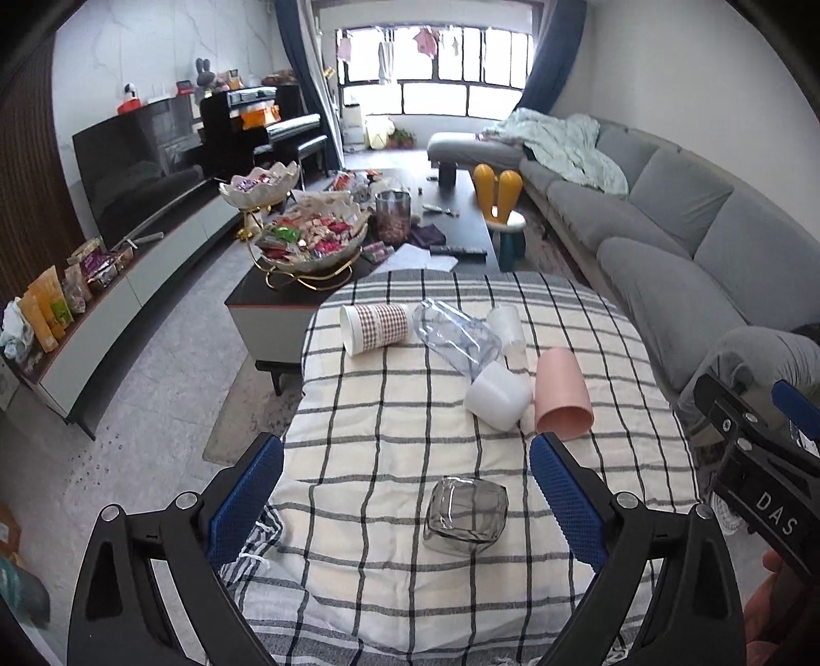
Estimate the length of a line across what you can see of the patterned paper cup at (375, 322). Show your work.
True size ≈ 6.2 cm
Edges: (374, 304), (378, 348)
Size in the image = sqrt((378 - 374)^2 + (348 - 304)^2) = 44 px
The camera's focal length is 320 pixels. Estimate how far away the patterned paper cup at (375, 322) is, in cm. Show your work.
Depth = focal length * true size / size in the image = 320 * 6.2 / 44 = 45.1 cm
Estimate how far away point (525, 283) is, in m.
0.579
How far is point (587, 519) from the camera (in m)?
0.064
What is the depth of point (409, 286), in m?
0.571
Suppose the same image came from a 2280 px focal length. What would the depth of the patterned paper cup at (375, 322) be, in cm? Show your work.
Depth = focal length * true size / size in the image = 2280 * 6.2 / 44 = 321.3 cm
